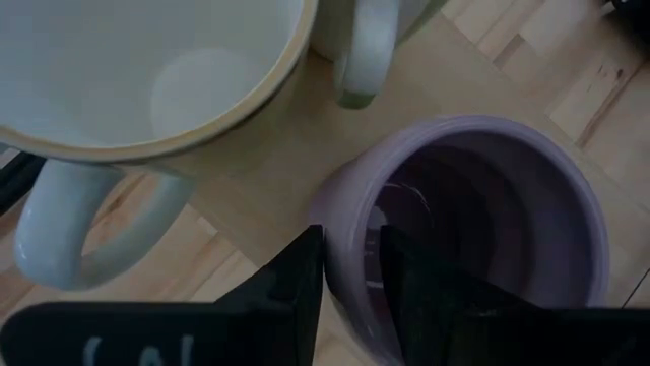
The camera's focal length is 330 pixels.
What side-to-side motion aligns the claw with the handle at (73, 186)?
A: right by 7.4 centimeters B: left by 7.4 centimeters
B
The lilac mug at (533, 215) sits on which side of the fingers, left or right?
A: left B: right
B
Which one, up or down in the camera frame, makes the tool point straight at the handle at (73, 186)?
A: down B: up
B
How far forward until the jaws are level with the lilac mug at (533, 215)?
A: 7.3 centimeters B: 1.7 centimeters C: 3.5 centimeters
B
